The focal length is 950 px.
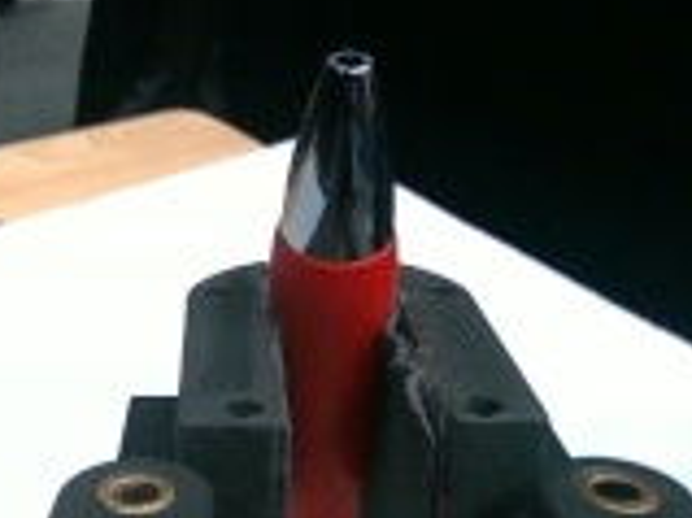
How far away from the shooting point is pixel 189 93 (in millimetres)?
1506

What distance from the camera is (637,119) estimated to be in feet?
3.58

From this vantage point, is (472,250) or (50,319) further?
(472,250)

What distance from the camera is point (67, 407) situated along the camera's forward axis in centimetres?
34.8

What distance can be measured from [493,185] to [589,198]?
5.15 inches

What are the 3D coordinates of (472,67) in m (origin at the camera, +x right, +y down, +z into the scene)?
(0.153, -0.238, 1.231)

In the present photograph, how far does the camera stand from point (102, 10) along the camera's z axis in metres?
1.51

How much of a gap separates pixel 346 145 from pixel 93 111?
1582mm

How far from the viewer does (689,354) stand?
536 mm

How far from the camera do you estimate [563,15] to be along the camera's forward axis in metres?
1.14

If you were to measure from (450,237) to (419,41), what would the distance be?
751mm

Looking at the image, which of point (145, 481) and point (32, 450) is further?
point (32, 450)

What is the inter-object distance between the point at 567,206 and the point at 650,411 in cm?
70.8

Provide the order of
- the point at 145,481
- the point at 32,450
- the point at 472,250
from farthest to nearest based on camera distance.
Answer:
the point at 472,250
the point at 32,450
the point at 145,481

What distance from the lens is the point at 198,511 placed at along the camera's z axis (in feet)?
0.22

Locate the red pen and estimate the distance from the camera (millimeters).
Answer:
[332,446], 95 millimeters

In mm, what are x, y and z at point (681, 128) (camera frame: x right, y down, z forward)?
(351, -136, 1063)

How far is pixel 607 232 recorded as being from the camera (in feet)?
3.70
